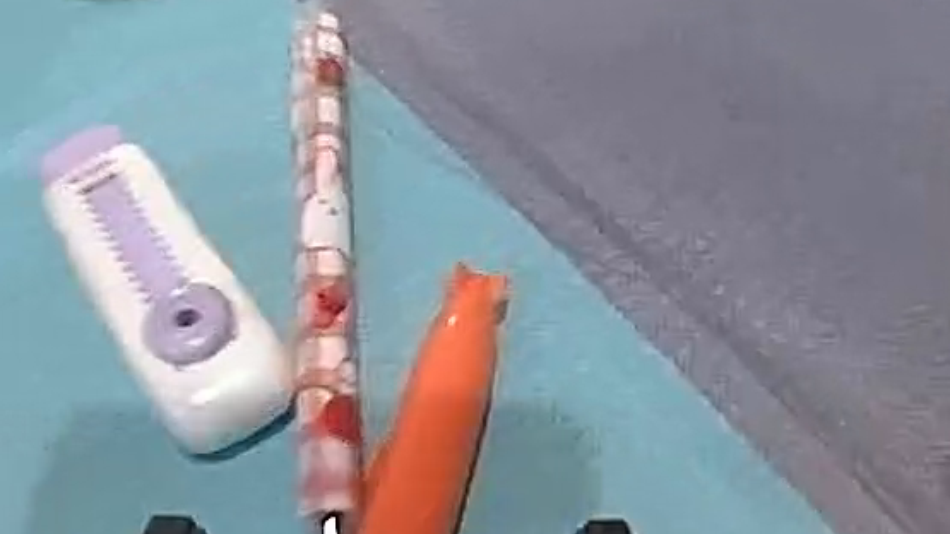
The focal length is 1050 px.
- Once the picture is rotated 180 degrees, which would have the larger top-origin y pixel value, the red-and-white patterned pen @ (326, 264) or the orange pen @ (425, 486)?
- the red-and-white patterned pen
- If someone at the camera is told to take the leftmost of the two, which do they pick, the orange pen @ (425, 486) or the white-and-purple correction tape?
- the white-and-purple correction tape
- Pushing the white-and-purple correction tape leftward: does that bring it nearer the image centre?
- no
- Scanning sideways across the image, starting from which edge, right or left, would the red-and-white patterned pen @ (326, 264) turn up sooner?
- left
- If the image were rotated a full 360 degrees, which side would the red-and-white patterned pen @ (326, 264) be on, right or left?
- left
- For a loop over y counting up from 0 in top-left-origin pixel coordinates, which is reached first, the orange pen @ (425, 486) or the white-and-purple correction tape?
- the white-and-purple correction tape
